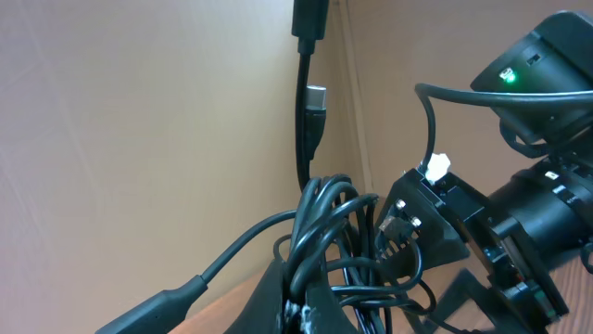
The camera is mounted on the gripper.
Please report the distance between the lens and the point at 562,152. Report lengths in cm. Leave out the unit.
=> 19.2
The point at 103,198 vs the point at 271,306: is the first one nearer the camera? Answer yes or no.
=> no
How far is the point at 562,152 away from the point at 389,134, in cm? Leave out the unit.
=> 77.8
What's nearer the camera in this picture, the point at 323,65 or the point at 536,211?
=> point at 536,211
